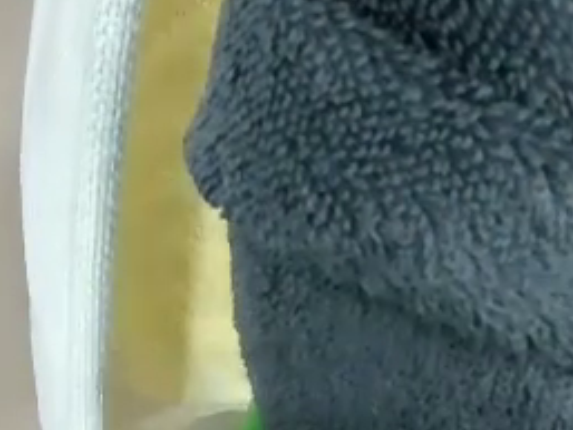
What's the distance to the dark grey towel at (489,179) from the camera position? 0.079 metres
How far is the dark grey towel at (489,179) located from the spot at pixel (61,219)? 0.081 metres
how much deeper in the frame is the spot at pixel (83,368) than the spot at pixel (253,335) 0.043 metres
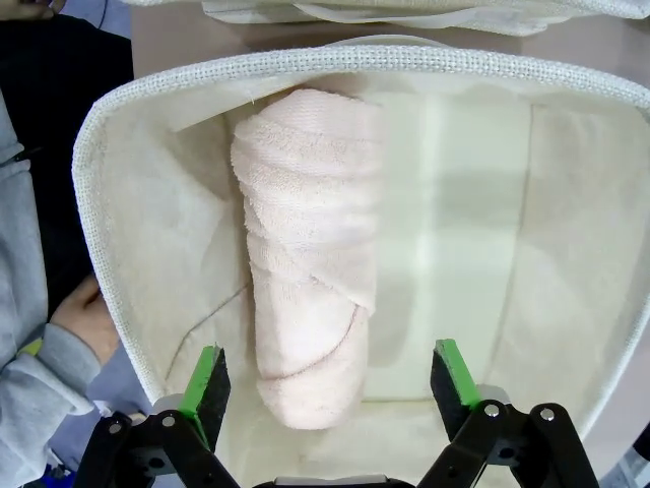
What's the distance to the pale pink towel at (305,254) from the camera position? 0.181 metres
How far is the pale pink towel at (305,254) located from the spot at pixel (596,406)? 0.169 metres
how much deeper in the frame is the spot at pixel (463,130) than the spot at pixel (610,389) 0.079 metres
